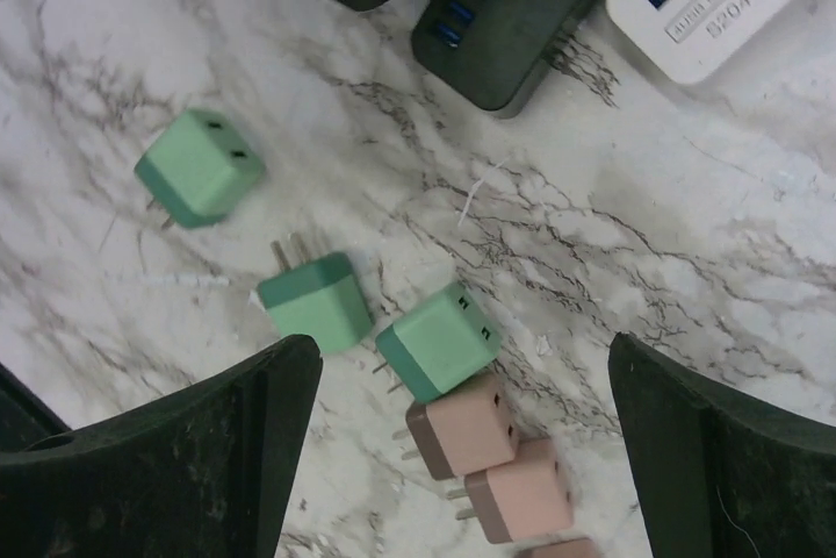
Is the teal plug near [440, 342] under 2cm across?
(A) Yes (B) No
B
For reaching the teal plug near [440, 342], does the green strip near [191, 220] go up or down in the picture?
(A) down (B) up
A
If the robot picked up the teal plug near [440, 342], which horizontal direction would it need to carry it to reach the green strip near [191, 220]?
(A) left (B) right
A
